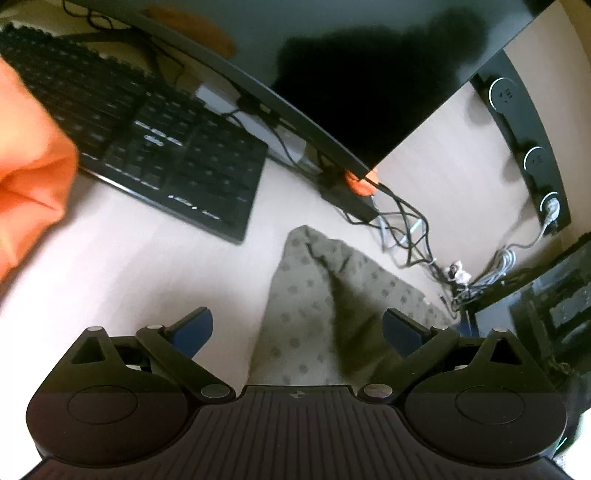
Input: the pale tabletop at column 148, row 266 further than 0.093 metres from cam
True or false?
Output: true
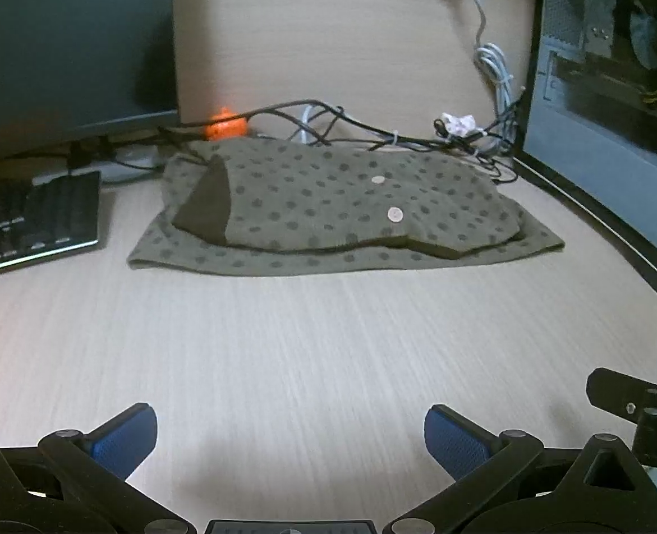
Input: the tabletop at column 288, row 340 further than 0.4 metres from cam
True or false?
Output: false
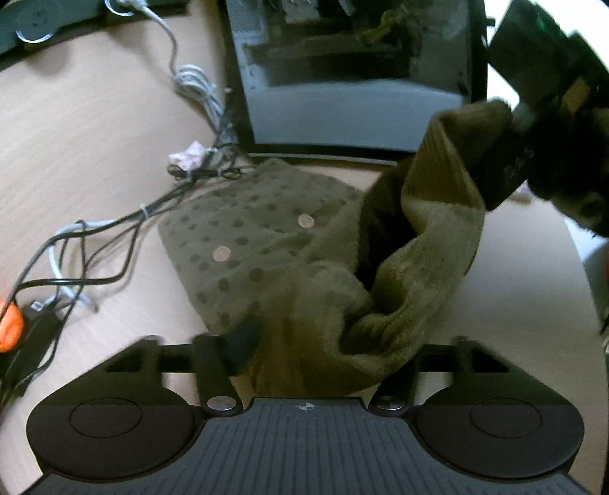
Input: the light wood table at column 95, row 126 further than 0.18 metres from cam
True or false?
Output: true
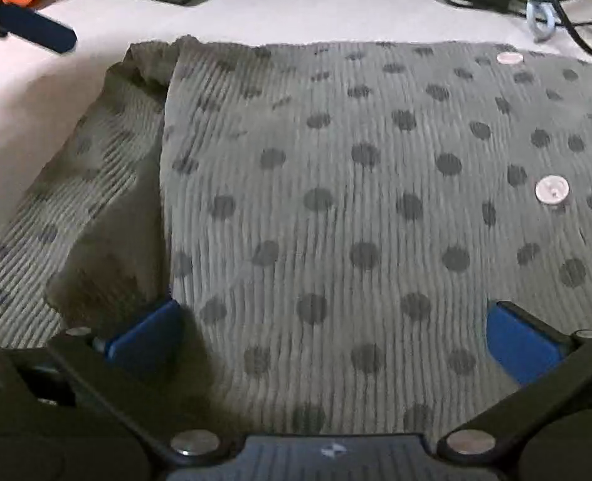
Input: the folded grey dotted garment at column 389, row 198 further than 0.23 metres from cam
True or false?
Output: false
